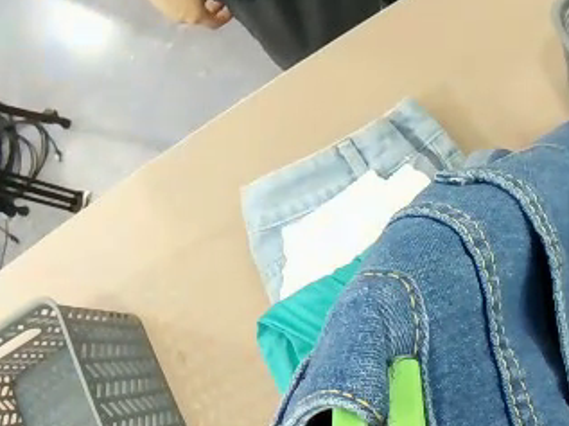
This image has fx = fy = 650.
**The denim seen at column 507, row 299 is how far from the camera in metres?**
Maybe 0.184 m.

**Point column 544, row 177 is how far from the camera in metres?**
Maybe 0.243 m.

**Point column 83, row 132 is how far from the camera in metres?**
Maybe 1.865 m.

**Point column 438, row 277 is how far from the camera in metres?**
Maybe 0.166 m.

